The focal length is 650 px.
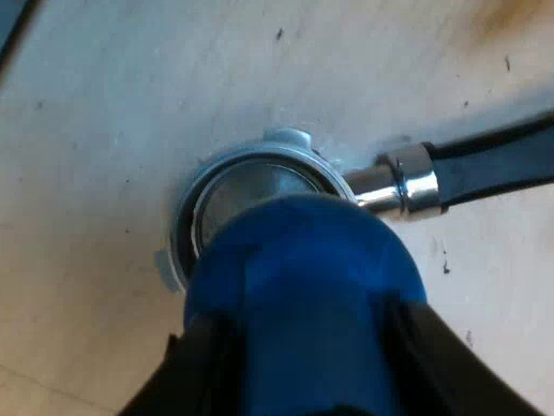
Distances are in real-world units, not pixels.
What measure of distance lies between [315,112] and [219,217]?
0.06 metres

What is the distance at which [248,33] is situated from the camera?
24.2 centimetres

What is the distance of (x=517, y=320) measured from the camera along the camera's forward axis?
0.806 feet

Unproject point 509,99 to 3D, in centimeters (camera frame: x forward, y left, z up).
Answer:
(24.8, -8.8, 4.1)

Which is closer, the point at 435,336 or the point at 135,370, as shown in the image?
the point at 435,336

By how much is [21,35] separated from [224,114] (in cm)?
7.6

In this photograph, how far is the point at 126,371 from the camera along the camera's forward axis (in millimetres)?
235

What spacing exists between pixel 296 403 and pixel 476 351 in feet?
0.59

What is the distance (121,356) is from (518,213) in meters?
0.16

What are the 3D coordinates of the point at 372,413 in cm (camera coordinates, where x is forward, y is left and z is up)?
(7.9, -1.2, -2.5)

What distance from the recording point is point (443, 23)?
24.7 cm

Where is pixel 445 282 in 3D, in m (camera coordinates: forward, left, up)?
(0.244, -0.063, -0.028)

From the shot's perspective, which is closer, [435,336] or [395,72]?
[435,336]

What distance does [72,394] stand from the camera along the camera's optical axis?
23.4 centimetres

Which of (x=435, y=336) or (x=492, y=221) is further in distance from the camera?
(x=492, y=221)

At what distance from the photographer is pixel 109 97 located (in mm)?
237

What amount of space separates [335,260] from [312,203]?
0.051 feet

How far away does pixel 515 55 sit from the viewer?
0.25 metres

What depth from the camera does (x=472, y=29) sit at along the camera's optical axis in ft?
0.81

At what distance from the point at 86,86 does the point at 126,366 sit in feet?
0.33

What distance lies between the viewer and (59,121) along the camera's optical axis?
0.24 m
